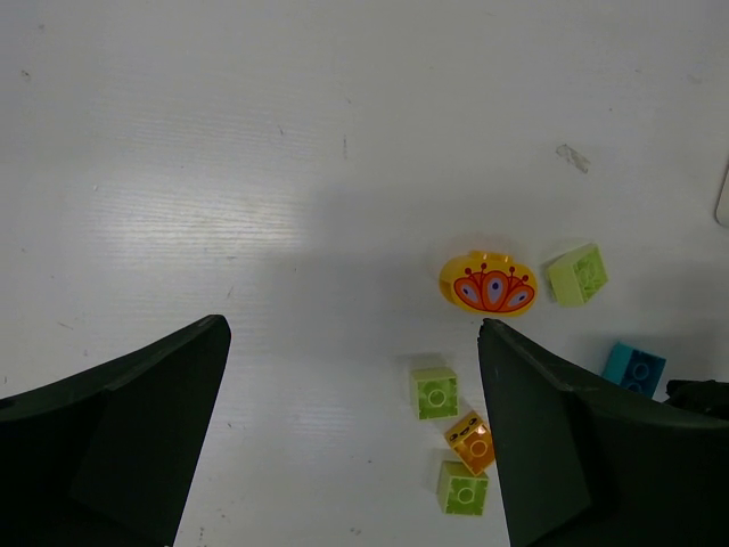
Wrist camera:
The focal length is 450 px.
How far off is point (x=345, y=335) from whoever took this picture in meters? 0.333 meters.
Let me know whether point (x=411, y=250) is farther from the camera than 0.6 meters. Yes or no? No.
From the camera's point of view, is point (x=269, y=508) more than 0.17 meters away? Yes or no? Yes.
